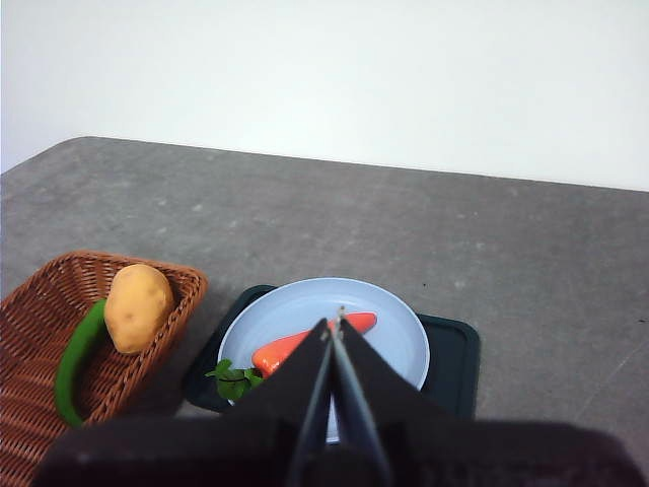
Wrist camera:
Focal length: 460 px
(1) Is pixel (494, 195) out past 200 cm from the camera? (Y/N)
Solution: N.
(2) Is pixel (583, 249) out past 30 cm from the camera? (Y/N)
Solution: Y.
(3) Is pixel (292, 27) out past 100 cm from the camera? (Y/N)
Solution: N.
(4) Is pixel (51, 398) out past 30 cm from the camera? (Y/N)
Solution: Y.
